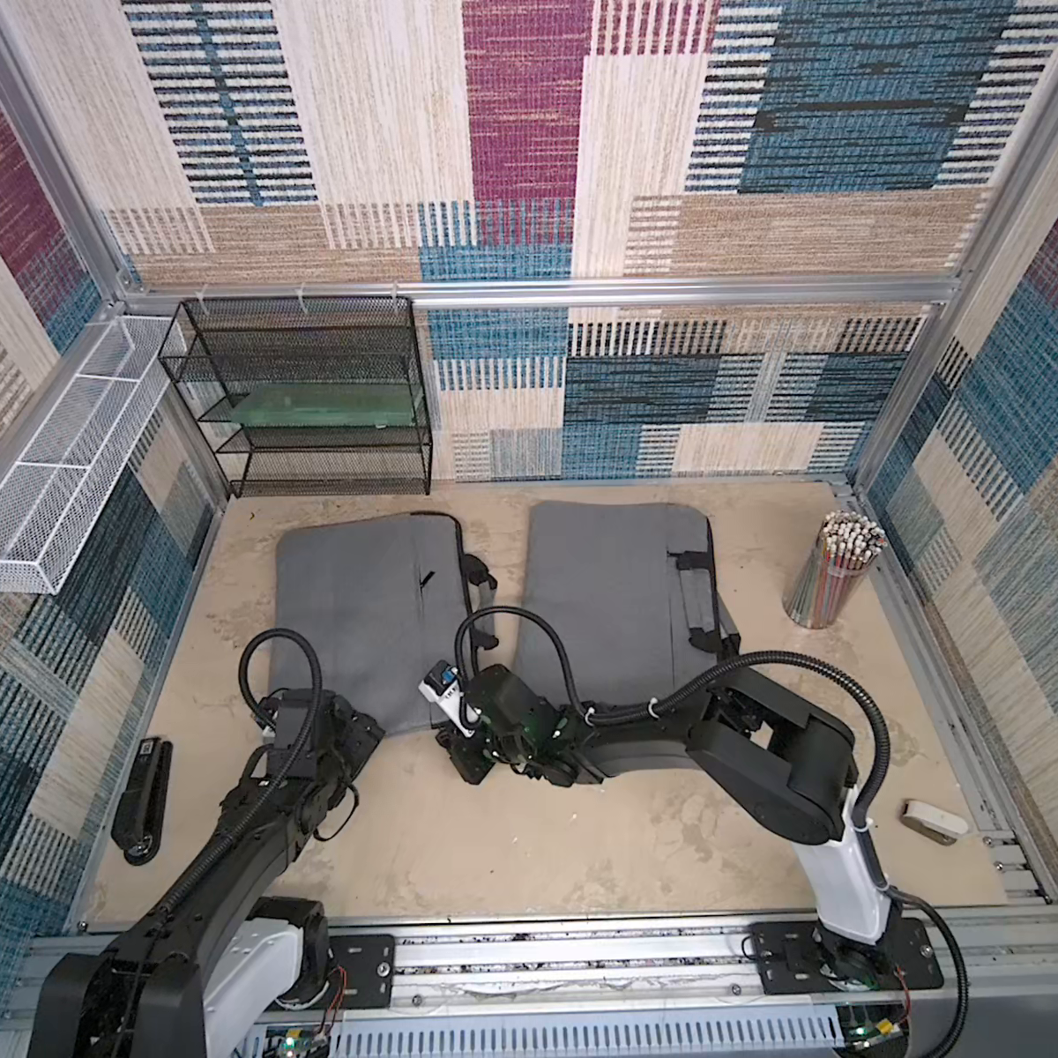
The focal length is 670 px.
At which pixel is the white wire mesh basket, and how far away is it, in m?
(21, 537), 0.713 m
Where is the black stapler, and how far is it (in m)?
(152, 771), 0.876 m
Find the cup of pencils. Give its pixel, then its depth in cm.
(846, 544), 90.0 cm
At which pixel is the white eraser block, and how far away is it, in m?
(940, 825), 0.817 m
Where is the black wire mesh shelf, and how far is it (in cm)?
(297, 395), 99.6 cm
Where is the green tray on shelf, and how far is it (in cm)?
(329, 406), 95.1 cm
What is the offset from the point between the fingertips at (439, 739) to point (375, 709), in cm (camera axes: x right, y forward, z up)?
-9.2, 1.7, 3.7
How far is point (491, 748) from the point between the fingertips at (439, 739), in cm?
14.3
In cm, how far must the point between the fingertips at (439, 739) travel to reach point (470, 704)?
20.6
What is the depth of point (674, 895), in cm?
80.3
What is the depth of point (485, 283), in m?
0.967
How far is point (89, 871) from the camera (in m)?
0.870
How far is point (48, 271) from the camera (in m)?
0.827
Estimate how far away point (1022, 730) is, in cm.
89.9
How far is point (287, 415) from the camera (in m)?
0.954
